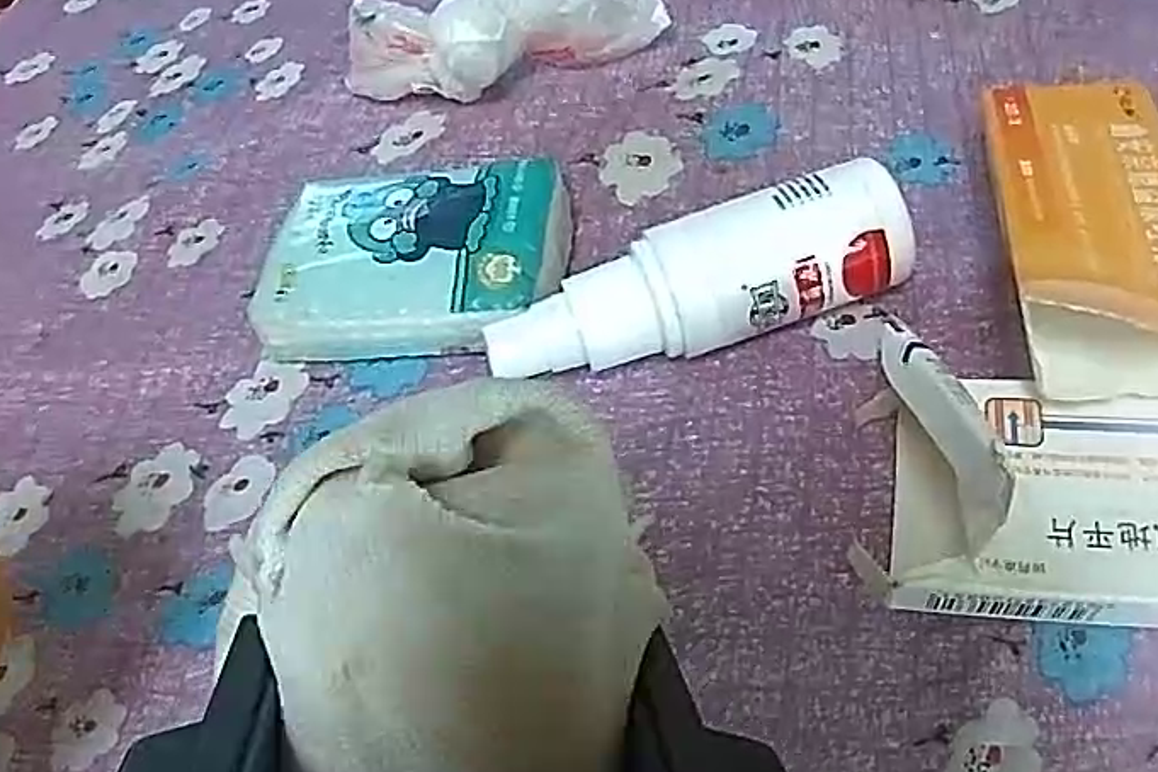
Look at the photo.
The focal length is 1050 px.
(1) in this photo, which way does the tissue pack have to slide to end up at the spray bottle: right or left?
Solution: Right.
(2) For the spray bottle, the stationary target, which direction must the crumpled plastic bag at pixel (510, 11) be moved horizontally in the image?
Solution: Right.
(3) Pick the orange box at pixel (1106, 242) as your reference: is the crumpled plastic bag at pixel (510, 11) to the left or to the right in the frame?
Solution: Left.
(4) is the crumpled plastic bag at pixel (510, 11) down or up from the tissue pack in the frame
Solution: Up.
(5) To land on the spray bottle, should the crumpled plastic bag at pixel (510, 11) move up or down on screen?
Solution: Down.
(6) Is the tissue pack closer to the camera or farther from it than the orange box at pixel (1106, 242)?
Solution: Farther.
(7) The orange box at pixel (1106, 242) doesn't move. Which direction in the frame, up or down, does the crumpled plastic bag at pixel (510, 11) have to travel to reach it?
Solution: Down.
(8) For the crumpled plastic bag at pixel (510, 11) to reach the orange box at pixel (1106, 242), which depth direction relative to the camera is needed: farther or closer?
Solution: Closer.
